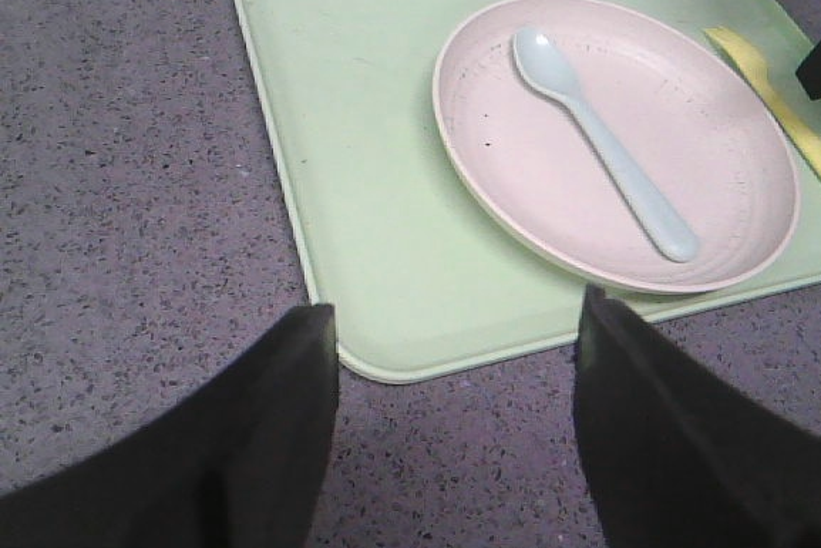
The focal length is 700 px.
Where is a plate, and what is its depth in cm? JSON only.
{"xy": [687, 117], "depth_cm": 41.2}
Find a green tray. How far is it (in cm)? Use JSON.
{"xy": [434, 291], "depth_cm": 30.4}
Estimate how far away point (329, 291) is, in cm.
29.0
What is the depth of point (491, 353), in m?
0.280
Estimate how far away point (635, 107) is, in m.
0.406
